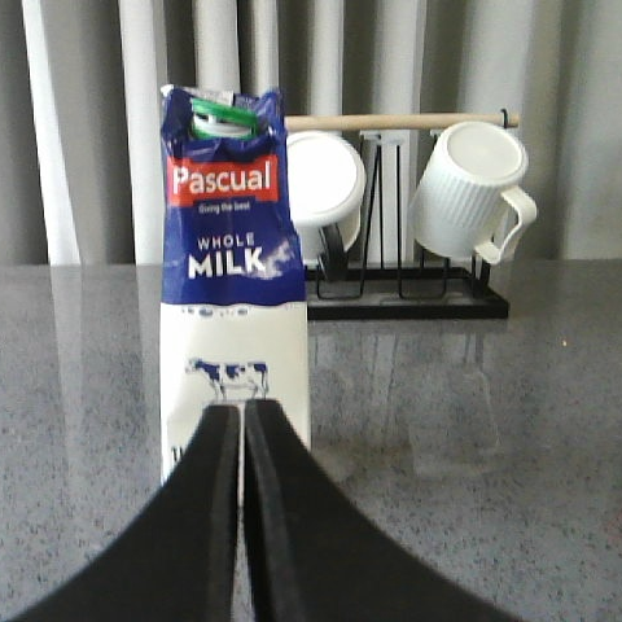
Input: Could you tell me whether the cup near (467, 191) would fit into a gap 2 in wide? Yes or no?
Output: no
